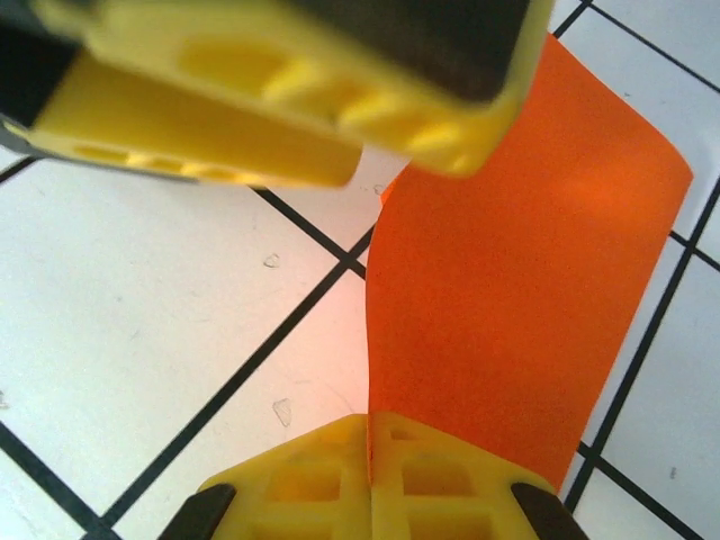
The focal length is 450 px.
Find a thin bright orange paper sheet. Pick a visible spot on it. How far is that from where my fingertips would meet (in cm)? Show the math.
Where the fingertips would meet: pixel (369, 438), depth ≈ 9.3 cm
Thin bright orange paper sheet: pixel (509, 275), depth ≈ 15.2 cm
Ahead = object depth − fingertip depth = 15.2 − 9.3 = 5.9 cm
Right of the fingertips ≈ 4.9 cm
Down from the fingertips ≈ -3.4 cm
Total distance = √(ahead² + right² + down²) = √(5.9² + 4.9² + (-3.4)²) = 8.4 cm
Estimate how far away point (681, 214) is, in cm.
18.5
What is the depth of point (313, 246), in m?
0.150
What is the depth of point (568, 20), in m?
0.221
